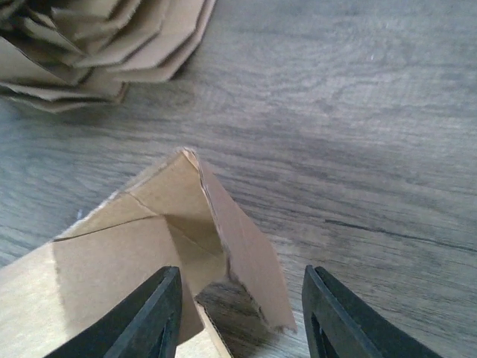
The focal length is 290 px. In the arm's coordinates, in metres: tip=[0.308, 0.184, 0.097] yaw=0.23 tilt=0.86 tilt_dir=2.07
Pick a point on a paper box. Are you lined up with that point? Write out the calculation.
Paper box: at (80, 277)
Going straight down, the gripper lands at: (279, 288)
Error right in the picture ≈ -0.045 m
Error up in the picture ≈ 0.001 m
Picture right, in the arm's axes = (cos(yaw), sin(yaw)) = (cos(0.23), sin(0.23)) = (0.974, 0.228)
Picture up, in the arm's axes = (-sin(yaw), cos(yaw)) = (-0.228, 0.974)
Move = error right · picture right + error up · picture up = -0.045 · (0.974, 0.228) + 0.001 · (-0.228, 0.974) = (-0.044, -0.009) m
Goal = tip + move = (0.308, 0.184) + (-0.044, -0.009) = (0.264, 0.175) m
Distance to move = √((-0.044)² + (-0.009)²) = 0.045 m
Lined up (within 0.02 m)? 0.045 ≥ 0.02, so no
